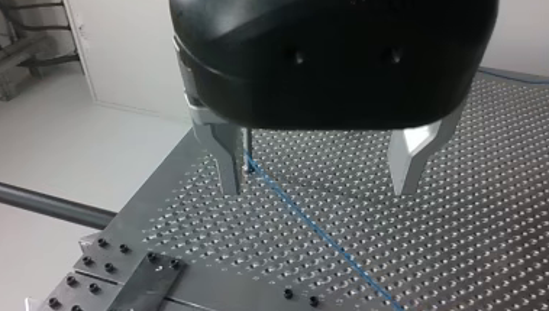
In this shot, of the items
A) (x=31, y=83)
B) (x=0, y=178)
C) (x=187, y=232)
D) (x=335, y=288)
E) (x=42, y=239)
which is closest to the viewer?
(x=335, y=288)

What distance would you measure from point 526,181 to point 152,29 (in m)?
1.470

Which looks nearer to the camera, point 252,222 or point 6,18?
point 252,222

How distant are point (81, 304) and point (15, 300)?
1055mm

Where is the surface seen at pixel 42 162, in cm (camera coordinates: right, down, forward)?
(-89.9, 2.9, 174.0)

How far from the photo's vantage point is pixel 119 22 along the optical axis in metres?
1.759

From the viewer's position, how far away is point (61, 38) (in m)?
2.171

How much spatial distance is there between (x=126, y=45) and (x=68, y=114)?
1.473 ft

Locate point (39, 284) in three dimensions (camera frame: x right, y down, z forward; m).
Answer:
(-0.722, 0.397, 1.373)

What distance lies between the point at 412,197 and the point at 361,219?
0.293 ft

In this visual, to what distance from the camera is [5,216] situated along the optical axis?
62.18 inches

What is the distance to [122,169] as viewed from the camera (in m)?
1.704

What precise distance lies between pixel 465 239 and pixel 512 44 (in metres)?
0.928

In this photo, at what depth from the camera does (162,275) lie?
1.681 feet

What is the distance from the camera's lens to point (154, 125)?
193.8 centimetres

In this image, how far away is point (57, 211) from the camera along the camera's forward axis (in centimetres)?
64.4

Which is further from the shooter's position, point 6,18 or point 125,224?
point 6,18

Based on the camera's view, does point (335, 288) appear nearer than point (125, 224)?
Yes

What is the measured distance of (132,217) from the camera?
59.0cm

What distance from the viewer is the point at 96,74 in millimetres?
1964

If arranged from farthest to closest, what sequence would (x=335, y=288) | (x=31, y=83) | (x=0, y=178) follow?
(x=31, y=83) > (x=0, y=178) > (x=335, y=288)

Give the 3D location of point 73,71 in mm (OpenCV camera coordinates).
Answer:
(-1030, -430, 2298)

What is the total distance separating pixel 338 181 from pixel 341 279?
0.176 metres
